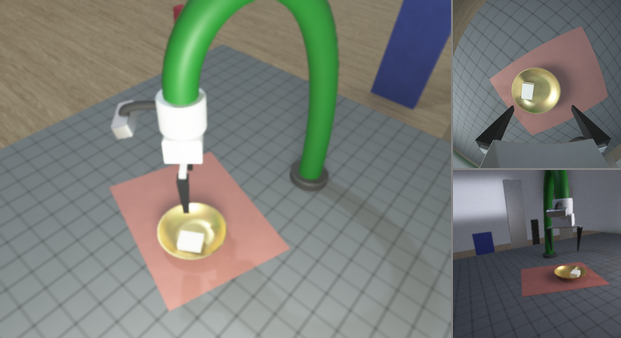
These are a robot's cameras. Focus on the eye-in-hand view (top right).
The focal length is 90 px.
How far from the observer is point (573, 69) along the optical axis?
25.4 centimetres

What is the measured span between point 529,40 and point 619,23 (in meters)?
0.338

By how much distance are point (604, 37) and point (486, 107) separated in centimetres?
48.2

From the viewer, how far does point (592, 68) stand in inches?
9.77

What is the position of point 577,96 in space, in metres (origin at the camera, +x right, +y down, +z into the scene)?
(0.128, 0.039, 0.277)

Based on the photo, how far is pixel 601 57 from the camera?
23.7cm

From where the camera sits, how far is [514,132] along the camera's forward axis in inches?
13.39

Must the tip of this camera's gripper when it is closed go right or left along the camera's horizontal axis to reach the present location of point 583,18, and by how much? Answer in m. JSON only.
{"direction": "right", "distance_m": 0.124}

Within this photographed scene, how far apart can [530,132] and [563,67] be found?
0.267 metres

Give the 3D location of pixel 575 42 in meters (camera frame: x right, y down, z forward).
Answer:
(0.107, -0.118, 0.232)

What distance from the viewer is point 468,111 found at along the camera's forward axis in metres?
0.332

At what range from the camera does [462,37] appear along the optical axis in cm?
24.4

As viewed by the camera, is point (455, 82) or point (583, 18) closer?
point (583, 18)

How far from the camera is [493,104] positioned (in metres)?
0.307

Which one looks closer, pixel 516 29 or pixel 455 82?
pixel 516 29

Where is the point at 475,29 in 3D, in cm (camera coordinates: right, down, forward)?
(-21.7, -18.3, 23.6)

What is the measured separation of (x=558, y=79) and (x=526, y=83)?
0.093m

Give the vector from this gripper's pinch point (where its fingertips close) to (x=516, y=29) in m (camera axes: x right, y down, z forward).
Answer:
(-0.073, -0.199, 0.070)

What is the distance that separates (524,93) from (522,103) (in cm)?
3.9

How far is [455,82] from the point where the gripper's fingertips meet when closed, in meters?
0.394

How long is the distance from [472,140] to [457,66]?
0.433m

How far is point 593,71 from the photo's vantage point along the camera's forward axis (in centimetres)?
25.1

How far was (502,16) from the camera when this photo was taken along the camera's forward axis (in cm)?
22.2
